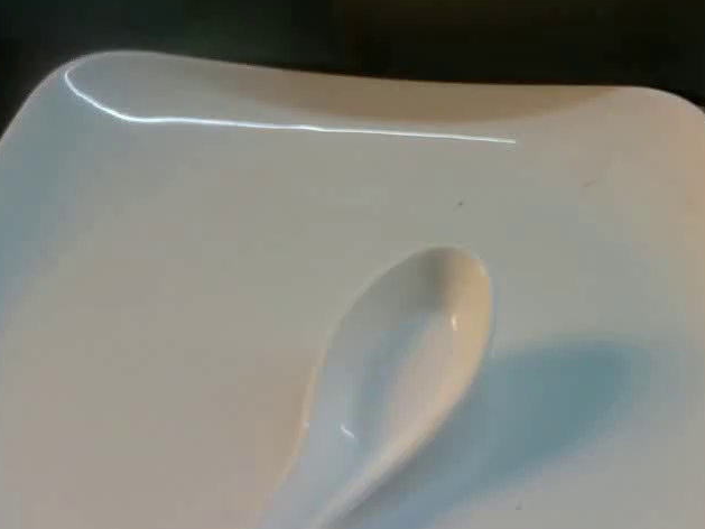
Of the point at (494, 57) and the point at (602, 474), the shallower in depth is the point at (602, 474).
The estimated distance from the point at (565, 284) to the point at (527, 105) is 85 millimetres.
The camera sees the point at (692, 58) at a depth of 375 millimetres.
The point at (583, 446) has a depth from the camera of 260 millimetres.
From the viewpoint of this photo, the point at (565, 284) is 305 millimetres away.
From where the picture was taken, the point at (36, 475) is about 263 millimetres away.
